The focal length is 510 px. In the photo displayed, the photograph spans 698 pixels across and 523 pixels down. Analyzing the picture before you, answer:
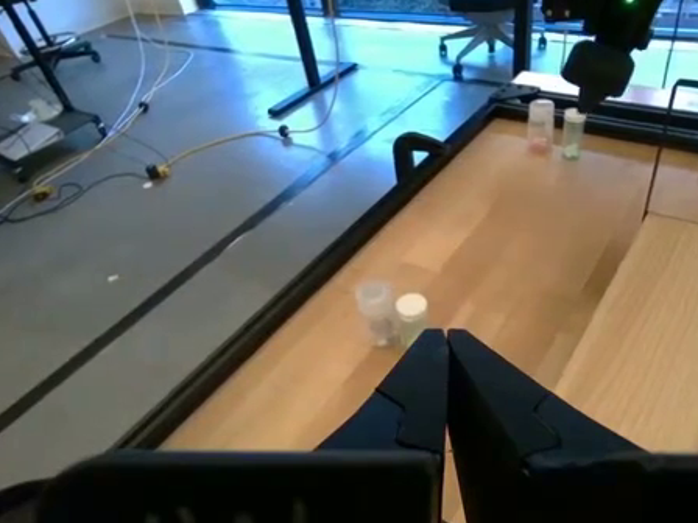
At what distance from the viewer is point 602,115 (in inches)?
27.59

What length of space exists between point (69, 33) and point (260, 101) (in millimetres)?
2336

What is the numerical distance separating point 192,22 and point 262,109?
229.8cm

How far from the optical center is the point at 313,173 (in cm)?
251.2

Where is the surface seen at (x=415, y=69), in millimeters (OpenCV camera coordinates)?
(443, -1269, 3323)

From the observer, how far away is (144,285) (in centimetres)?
208.6

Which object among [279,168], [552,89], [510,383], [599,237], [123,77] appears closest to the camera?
[510,383]

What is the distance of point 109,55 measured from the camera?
449.7 centimetres

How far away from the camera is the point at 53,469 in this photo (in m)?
1.503

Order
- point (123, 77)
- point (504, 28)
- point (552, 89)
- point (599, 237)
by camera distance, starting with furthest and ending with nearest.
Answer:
point (123, 77), point (504, 28), point (552, 89), point (599, 237)

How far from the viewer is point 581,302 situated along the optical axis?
46.6cm

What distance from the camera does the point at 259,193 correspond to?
2459mm

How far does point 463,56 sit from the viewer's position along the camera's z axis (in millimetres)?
3233

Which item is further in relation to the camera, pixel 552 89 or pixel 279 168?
pixel 279 168

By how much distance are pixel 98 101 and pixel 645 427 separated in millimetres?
4109

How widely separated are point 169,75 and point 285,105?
134.6 centimetres

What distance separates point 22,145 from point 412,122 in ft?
7.382

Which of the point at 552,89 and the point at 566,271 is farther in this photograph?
the point at 552,89

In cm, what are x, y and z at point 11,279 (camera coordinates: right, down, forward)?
(-144.4, 7.9, 230.1)

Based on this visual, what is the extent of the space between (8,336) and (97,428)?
2.321 ft

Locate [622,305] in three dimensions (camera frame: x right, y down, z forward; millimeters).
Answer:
(227, 37, 396)

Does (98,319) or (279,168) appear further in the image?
(279,168)

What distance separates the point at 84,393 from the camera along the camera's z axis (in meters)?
1.709
